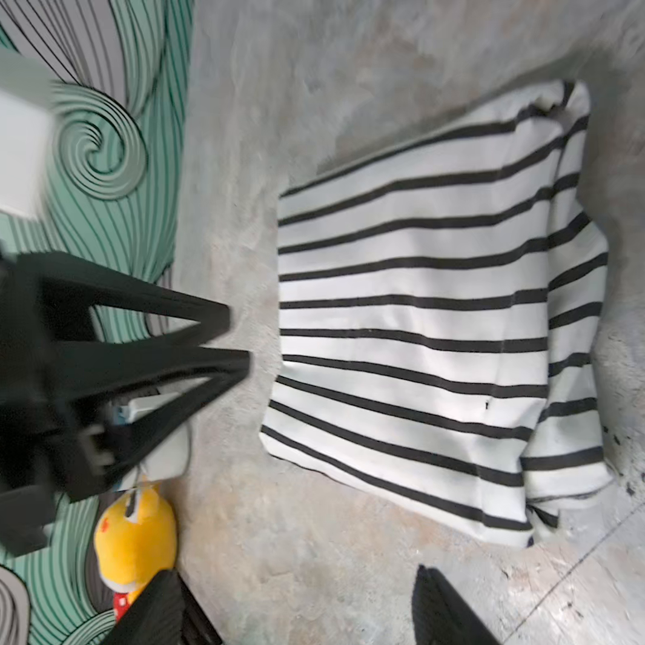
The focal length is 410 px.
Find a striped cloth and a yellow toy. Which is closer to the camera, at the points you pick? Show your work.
Striped cloth: at (445, 251), depth ≈ 21.8 cm
Yellow toy: at (134, 538), depth ≈ 43.9 cm
Depths: 21.8 < 43.9
Closer to the camera: striped cloth
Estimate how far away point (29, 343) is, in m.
0.136
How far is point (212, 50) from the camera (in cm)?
43.7
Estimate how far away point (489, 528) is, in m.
0.186
